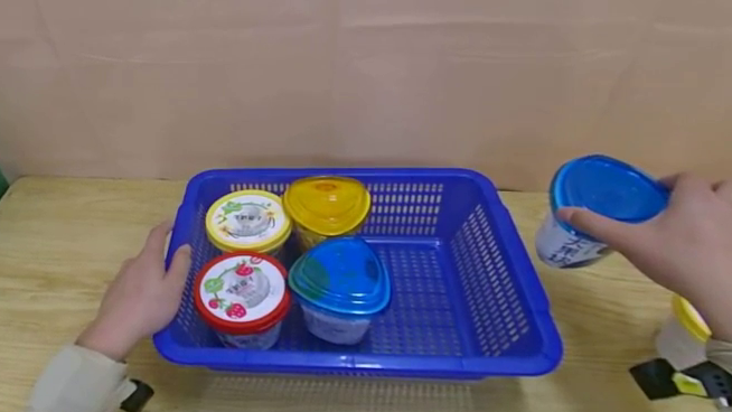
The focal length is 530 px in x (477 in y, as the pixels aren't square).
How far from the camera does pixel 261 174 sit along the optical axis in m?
0.64

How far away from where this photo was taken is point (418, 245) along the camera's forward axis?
2.287ft

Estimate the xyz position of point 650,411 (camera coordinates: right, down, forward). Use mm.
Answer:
(252, 209, 586)

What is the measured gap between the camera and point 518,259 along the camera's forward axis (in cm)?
56.4

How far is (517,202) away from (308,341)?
39.1 cm

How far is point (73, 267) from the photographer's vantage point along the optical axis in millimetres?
616

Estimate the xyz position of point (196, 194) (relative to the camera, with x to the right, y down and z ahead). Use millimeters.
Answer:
(-193, -14, 589)

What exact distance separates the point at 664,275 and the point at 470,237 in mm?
229

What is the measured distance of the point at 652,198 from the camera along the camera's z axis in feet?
1.78

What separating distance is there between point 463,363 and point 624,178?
22.7cm

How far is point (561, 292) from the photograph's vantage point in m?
0.68

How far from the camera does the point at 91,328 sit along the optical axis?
1.383 feet

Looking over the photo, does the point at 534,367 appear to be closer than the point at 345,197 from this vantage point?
Yes

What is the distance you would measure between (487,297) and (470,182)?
144mm

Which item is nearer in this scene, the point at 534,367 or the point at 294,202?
the point at 534,367

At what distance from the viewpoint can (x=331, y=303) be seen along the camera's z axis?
50.5 centimetres

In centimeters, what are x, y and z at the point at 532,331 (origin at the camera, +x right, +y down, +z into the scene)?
(13.6, 11.7, 51.2)

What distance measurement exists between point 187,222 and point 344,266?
18.3 centimetres

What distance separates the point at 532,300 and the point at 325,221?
202mm

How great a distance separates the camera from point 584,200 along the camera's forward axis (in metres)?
0.51
